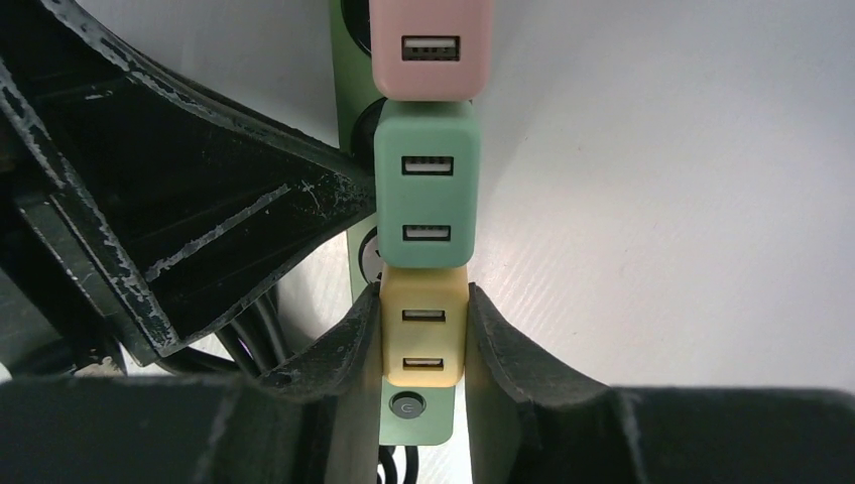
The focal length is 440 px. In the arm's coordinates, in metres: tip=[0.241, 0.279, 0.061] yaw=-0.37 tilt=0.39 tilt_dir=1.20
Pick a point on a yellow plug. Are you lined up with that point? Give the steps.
Yellow plug: pixel (424, 344)
Going straight down, the gripper lands at: (426, 291)
Error right in the image ≈ 0.000 m
Error up in the image ≈ -0.002 m
Image right, in the arm's axes = (cos(yaw), sin(yaw)) = (cos(-0.37), sin(-0.37)) = (0.932, -0.362)
Image up, in the arm's axes = (-sin(yaw), cos(yaw)) = (0.362, 0.932)
Move = error right × image right + error up × image up = 0.000 × (0.932, -0.362) + (-0.002) × (0.362, 0.932) = (-0.001, -0.002) m
New position = tip + move = (0.241, 0.279) + (-0.001, -0.002) = (0.240, 0.277) m
Distance to move = √((-0.001)² + (-0.002)²) = 0.002 m
Lined up (within 0.02 m)? 0.002 < 0.02, so yes
